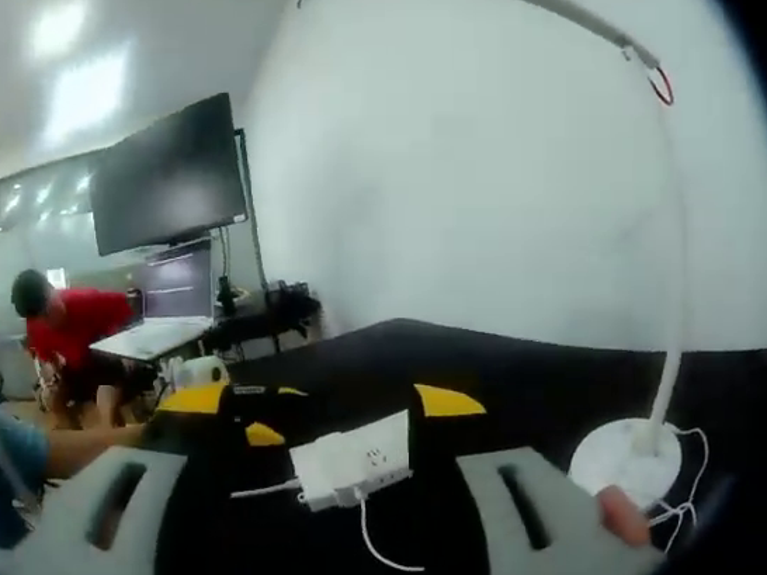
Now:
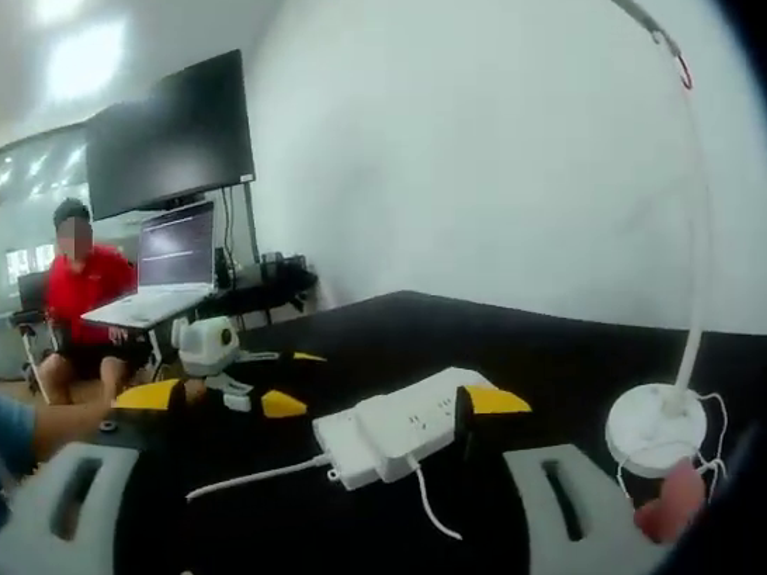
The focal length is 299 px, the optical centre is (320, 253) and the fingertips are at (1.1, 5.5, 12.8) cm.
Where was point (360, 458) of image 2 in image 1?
[323, 484]
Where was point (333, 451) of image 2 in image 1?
[301, 477]
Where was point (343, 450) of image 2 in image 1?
[309, 476]
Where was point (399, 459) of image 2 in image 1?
[346, 489]
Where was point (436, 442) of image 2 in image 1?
[390, 476]
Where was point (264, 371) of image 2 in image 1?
[254, 402]
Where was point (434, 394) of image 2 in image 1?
[397, 429]
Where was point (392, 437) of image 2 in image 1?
[349, 469]
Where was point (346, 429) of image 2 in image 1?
[315, 458]
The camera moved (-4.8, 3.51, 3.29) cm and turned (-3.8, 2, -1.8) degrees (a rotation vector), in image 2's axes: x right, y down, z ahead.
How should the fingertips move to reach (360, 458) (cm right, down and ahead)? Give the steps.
Match in image 1: (323, 484)
Lens distortion: too large to triangulate
Depth by eye ≈ 22.1 cm
Right of the camera ≈ 3.5 cm
Down from the camera ≈ 18.5 cm
Offset = (right, down, depth) − fingertips = (3.5, 18.5, 22.1) − (1.1, 5.5, 12.8) = (2.4, 13.0, 9.3) cm
If I closed now, would that point be between the fingertips? no
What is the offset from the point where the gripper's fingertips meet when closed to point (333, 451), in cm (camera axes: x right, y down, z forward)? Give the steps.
Match in image 1: (301, 477)
Lens distortion: too large to triangulate
Depth by eye ≈ 23.6 cm
Right of the camera ≈ 1.2 cm
Down from the camera ≈ 18.7 cm
Offset = (right, down, depth) − fingertips = (1.2, 18.7, 23.6) − (1.1, 5.5, 12.8) = (0.1, 13.2, 10.8) cm
If I closed now, would that point be between the fingertips? no
